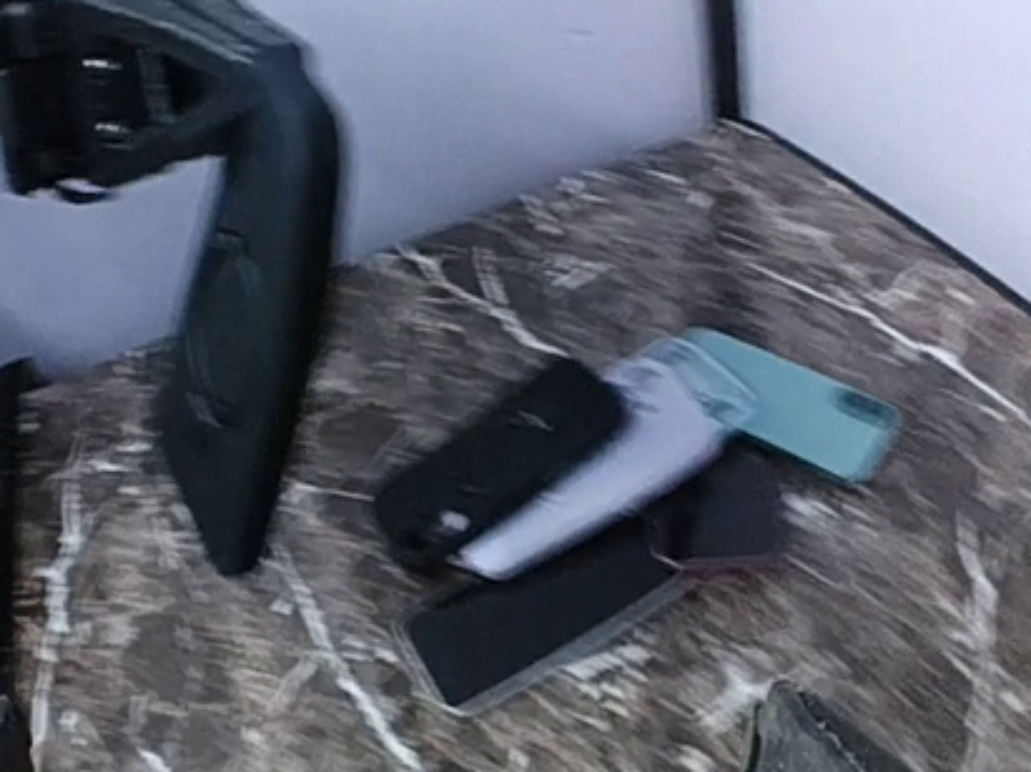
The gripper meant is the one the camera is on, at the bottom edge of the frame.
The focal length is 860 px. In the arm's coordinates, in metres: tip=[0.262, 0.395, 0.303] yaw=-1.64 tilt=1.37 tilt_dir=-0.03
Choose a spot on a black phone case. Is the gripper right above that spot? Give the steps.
Black phone case: at (558, 414)
Spot straight below the gripper: below the picture
Error right in the picture ≈ 0.042 m
Error up in the picture ≈ 0.301 m
Picture right, in the arm's axes = (cos(yaw), sin(yaw)) = (cos(-1.64), sin(-1.64)) = (-0.069, -0.998)
Picture up, in the arm's axes = (-sin(yaw), cos(yaw)) = (0.998, -0.069)
Move = error right · picture right + error up · picture up = 0.042 · (-0.069, -0.998) + 0.301 · (0.998, -0.069) = (0.297, -0.063) m
Target = tip + move = (0.262, 0.395) + (0.297, -0.063) = (0.559, 0.332) m
Distance to move = √(0.297² + (-0.063)²) = 0.304 m
Lined up (within 0.02 m)? 0.304 ≥ 0.02, so no
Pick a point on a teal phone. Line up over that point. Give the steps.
Teal phone: at (808, 414)
Spot straight below the gripper: below the picture
Error right in the picture ≈ 0.188 m
Error up in the picture ≈ 0.289 m
Picture right, in the arm's axes = (cos(yaw), sin(yaw)) = (cos(-1.64), sin(-1.64)) = (-0.069, -0.998)
Picture up, in the arm's axes = (-sin(yaw), cos(yaw)) = (0.998, -0.069)
Move = error right · picture right + error up · picture up = 0.188 · (-0.069, -0.998) + 0.289 · (0.998, -0.069) = (0.275, -0.208) m
Target = tip + move = (0.262, 0.395) + (0.275, -0.208) = (0.537, 0.187) m
Distance to move = √(0.275² + (-0.208)²) = 0.345 m
Lined up to begin with (within 0.02 m)? 0.345 ≥ 0.02, so no
